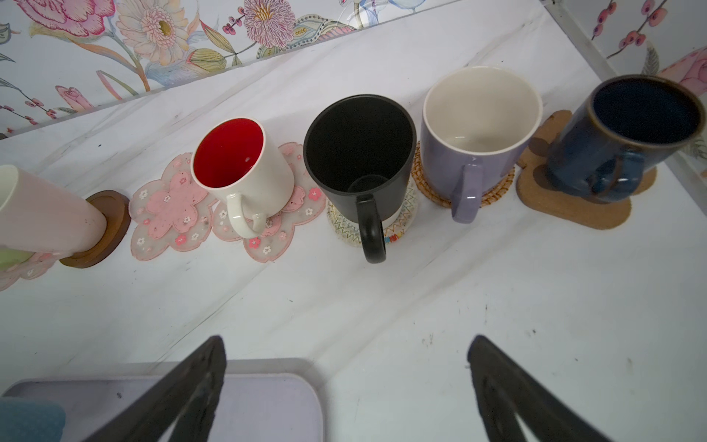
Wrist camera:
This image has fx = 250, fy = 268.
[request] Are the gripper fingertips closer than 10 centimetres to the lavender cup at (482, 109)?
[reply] No
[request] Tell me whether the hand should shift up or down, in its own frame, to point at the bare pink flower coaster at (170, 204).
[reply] In the gripper frame, pointing straight at the bare pink flower coaster at (170, 204) requires the gripper to move down.
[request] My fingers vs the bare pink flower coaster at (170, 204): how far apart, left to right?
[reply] To be in line with the bare pink flower coaster at (170, 204), the fingertips should slide 24 centimetres left.
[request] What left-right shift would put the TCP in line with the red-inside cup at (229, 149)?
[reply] Compared with the fingertips, the red-inside cup at (229, 149) sits off to the side by 13 centimetres left.
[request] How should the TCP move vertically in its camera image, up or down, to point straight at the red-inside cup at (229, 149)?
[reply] In the wrist camera frame, the gripper points at the red-inside cup at (229, 149) by going up.
